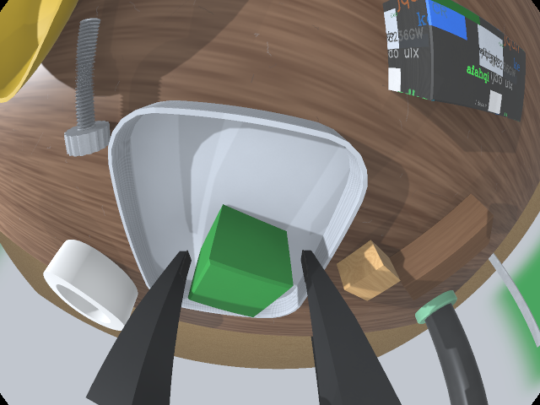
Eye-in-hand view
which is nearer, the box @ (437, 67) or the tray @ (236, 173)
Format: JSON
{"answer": "box"}

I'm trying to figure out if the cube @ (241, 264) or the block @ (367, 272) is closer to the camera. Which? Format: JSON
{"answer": "cube"}

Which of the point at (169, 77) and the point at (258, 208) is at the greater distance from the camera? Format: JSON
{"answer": "point at (258, 208)"}

